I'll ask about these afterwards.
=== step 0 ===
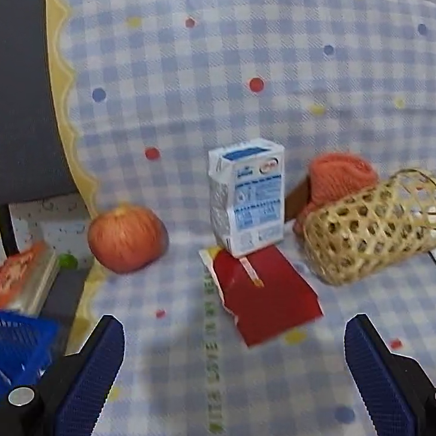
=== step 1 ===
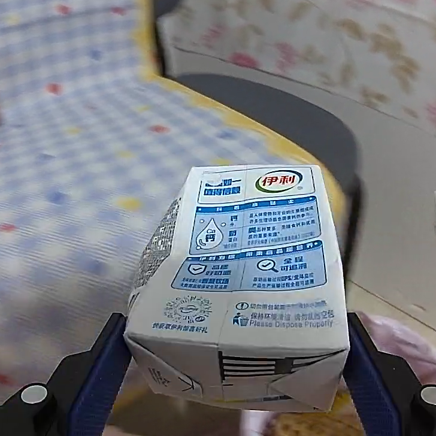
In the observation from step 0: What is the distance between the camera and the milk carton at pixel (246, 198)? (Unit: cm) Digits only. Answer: 35.9
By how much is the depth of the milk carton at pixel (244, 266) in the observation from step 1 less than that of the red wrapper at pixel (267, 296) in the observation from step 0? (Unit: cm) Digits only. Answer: 20.2
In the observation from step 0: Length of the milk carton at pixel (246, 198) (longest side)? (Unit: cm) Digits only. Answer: 11.6
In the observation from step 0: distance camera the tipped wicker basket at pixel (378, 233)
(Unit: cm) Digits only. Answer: 29.5
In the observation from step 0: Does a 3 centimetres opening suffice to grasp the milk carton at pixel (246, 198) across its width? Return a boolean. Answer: false
